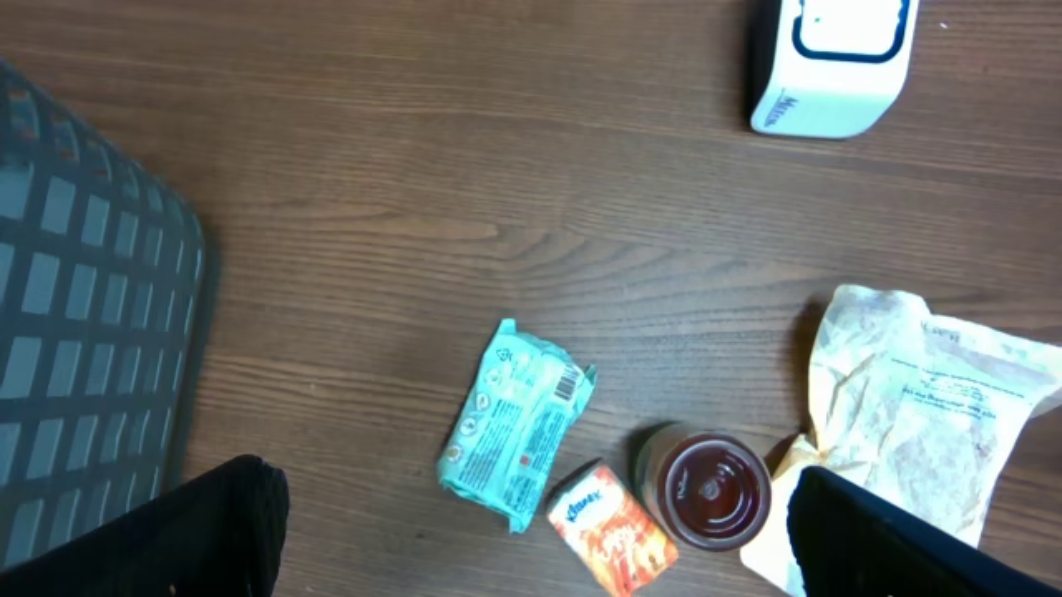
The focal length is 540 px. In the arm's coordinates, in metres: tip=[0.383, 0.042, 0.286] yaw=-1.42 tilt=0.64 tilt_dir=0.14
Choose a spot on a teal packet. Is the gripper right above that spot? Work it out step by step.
Teal packet: pixel (515, 423)
Spot straight below the gripper: (527, 424)
Gap right in the image ~ -0.008 m
Gap up in the image ~ 0.000 m
Image right, in the arm's axes = (cos(yaw), sin(yaw)) = (cos(-1.42), sin(-1.42)) = (0.150, -0.989)
Image up, in the arm's axes = (-sin(yaw), cos(yaw)) = (0.989, 0.150)
Move = gap right * image right + gap up * image up = -0.008 * (0.150, -0.989) + 0.000 * (0.989, 0.150) = (-0.001, 0.008) m
New position = tip + move = (0.383, 0.042) + (-0.001, 0.008) = (0.382, 0.050) m
Distance to move = sqrt((-0.001)**2 + 0.008**2) = 0.008 m
Lined up (within 0.02 m)? 0.008 < 0.02, so yes
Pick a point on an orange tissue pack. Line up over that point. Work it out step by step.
Orange tissue pack: pixel (611, 528)
Spot straight below the gripper: (527, 424)
Gap right in the image ~ 0.055 m
Gap up in the image ~ -0.065 m
Image right, in the arm's axes = (cos(yaw), sin(yaw)) = (cos(-1.42), sin(-1.42)) = (0.150, -0.989)
Image up, in the arm's axes = (-sin(yaw), cos(yaw)) = (0.989, 0.150)
Move = gap right * image right + gap up * image up = 0.055 * (0.150, -0.989) + (-0.065) * (0.989, 0.150) = (-0.056, -0.064) m
New position = tip + move = (0.383, 0.042) + (-0.056, -0.064) = (0.327, -0.022) m
Distance to move = sqrt((-0.056)**2 + (-0.064)**2) = 0.085 m
Lined up before the move (within 0.02 m)? 0.085 >= 0.02, so no
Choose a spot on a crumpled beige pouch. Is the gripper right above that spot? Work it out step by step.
Crumpled beige pouch: pixel (930, 423)
Spot straight below the gripper: (527, 424)
Gap right in the image ~ 0.248 m
Gap up in the image ~ 0.004 m
Image right, in the arm's axes = (cos(yaw), sin(yaw)) = (cos(-1.42), sin(-1.42)) = (0.150, -0.989)
Image up, in the arm's axes = (-sin(yaw), cos(yaw)) = (0.989, 0.150)
Move = gap right * image right + gap up * image up = 0.248 * (0.150, -0.989) + 0.004 * (0.989, 0.150) = (0.041, -0.245) m
New position = tip + move = (0.383, 0.042) + (0.041, -0.245) = (0.424, -0.203) m
Distance to move = sqrt(0.041**2 + (-0.245)**2) = 0.248 m
Lined up (within 0.02 m)? 0.248 >= 0.02, so no
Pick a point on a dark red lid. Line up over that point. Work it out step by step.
Dark red lid: pixel (711, 485)
Spot straight below the gripper: (527, 424)
Gap right in the image ~ 0.102 m
Gap up in the image ~ -0.030 m
Image right, in the arm's axes = (cos(yaw), sin(yaw)) = (cos(-1.42), sin(-1.42)) = (0.150, -0.989)
Image up, in the arm's axes = (-sin(yaw), cos(yaw)) = (0.989, 0.150)
Move = gap right * image right + gap up * image up = 0.102 * (0.150, -0.989) + (-0.030) * (0.989, 0.150) = (-0.014, -0.105) m
New position = tip + move = (0.383, 0.042) + (-0.014, -0.105) = (0.369, -0.063) m
Distance to move = sqrt((-0.014)**2 + (-0.105)**2) = 0.106 m
Lined up before the move (within 0.02 m)? 0.106 >= 0.02, so no
